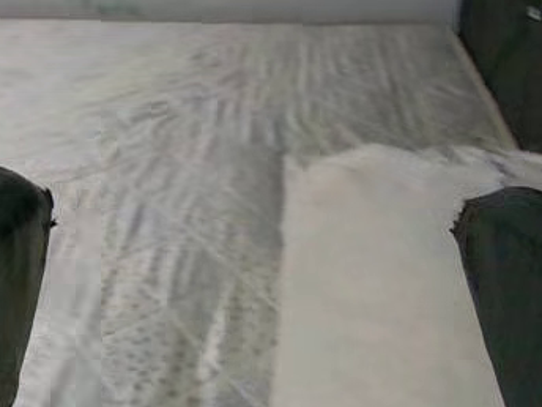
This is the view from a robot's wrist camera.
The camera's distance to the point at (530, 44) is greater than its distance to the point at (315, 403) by 44 centimeters.
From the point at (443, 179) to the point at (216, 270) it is 25 centimeters.
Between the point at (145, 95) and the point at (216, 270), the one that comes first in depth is the point at (216, 270).
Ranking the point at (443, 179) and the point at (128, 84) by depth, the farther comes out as the point at (128, 84).
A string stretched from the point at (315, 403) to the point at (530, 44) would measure 63 centimeters.
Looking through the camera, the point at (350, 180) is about 62 centimeters away.
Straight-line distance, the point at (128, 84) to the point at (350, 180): 55 centimeters.
